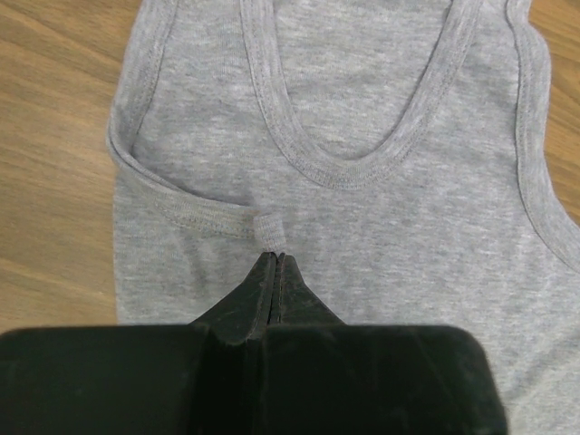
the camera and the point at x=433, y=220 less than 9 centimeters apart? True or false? false
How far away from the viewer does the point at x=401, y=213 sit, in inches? 7.5
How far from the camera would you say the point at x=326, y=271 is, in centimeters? 18.5
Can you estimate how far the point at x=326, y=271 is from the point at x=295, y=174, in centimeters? 5.3
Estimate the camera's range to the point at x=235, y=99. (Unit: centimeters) 16.5
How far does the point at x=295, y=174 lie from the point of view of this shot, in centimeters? 17.7
